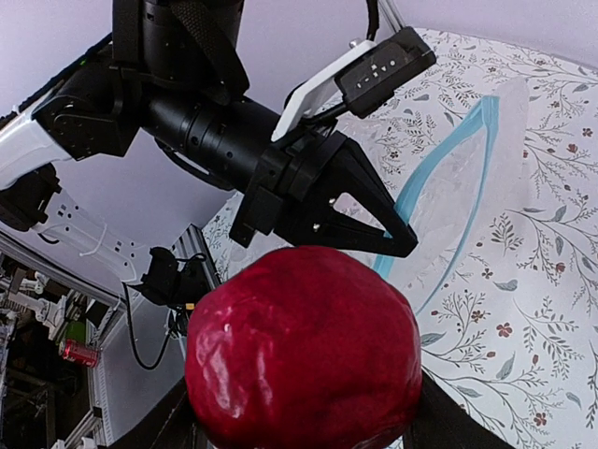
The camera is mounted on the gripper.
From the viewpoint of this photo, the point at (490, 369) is 26.3 cm away.
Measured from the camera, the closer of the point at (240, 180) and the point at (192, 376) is the point at (192, 376).
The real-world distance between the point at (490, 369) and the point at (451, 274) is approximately 12.1 cm.
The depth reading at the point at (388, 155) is 49.0 cm.
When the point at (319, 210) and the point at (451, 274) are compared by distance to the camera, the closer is the point at (319, 210).
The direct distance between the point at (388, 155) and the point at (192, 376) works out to 47.6 cm.
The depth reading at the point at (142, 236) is 70.5 cm.
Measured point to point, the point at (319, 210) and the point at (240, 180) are 5.0 cm apart.
